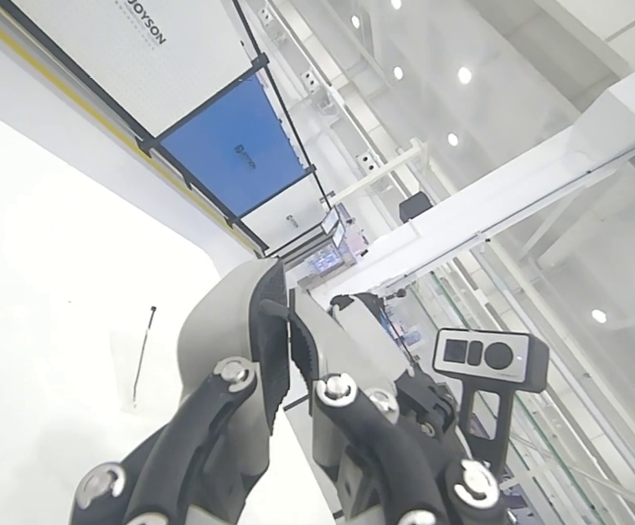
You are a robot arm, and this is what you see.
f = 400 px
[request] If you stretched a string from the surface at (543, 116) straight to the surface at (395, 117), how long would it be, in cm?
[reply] Roughly 203.4 centimeters in a straight line.
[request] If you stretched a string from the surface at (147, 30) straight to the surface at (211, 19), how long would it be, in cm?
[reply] Roughly 33.7 centimeters in a straight line.
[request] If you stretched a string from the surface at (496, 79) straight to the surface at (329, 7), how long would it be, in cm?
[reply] Roughly 285.9 centimeters in a straight line.
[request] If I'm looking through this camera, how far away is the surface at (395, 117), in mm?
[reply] 5595 millimeters from the camera.
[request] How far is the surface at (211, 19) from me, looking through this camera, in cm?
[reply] About 201.6 centimeters.
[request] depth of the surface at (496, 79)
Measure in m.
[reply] Approximately 4.262 meters.
